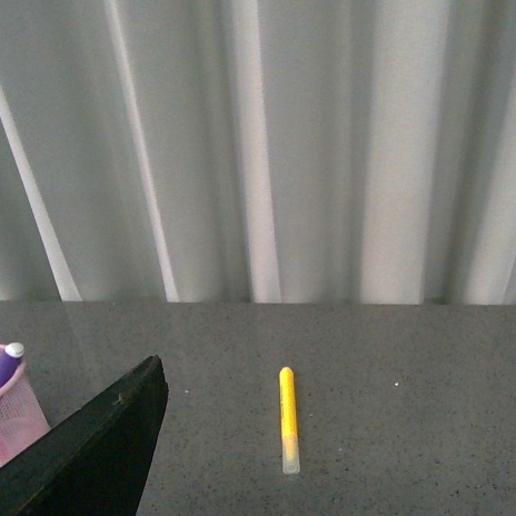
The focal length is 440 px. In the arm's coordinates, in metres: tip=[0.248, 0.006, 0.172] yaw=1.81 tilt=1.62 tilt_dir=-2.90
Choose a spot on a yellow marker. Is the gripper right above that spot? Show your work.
Yellow marker: pixel (287, 433)
Where the gripper would land: below the image
Offset right in the image: about -0.033 m
Offset up in the image: about 0.235 m
Image right, in the arm's axes = (cos(yaw), sin(yaw)) = (cos(1.81), sin(1.81)) = (-0.237, 0.972)
Image up, in the arm's axes = (-sin(yaw), cos(yaw)) = (-0.972, -0.237)
Move = offset right * image right + offset up * image up = -0.033 * (-0.237, 0.972) + 0.235 * (-0.972, -0.237) = (-0.221, -0.088) m
Goal = tip + move = (0.248, 0.006) + (-0.221, -0.088) = (0.027, -0.082) m
Distance to move = sqrt((-0.221)^2 + (-0.088)^2) = 0.238 m
Lined up (within 0.02 m)? 0.238 >= 0.02, so no
